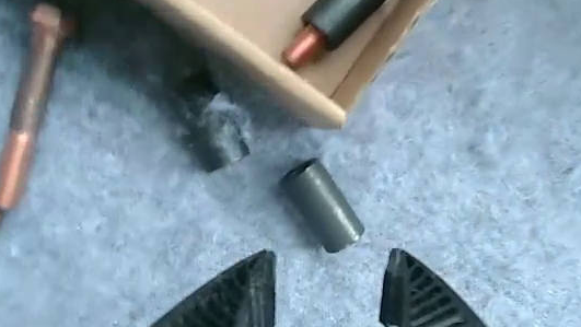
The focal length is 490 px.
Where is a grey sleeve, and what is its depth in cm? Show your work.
Location: (322, 205)
Edge pixels: (295, 167), (349, 244)
Apparent size = sqrt((349 - 295)^2 + (244 - 167)^2) = 94 px
Actual size ≈ 3.6 cm
Distance from the camera = focal length * actual size / apparent size = 490 * 3.6 / 94 = 18.8 cm
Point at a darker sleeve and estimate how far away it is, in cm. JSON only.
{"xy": [215, 138], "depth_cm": 17.5}
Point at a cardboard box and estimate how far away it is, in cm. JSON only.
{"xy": [184, 10], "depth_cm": 13.6}
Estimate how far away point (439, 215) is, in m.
0.21
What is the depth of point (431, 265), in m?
0.21
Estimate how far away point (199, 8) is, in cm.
13.7
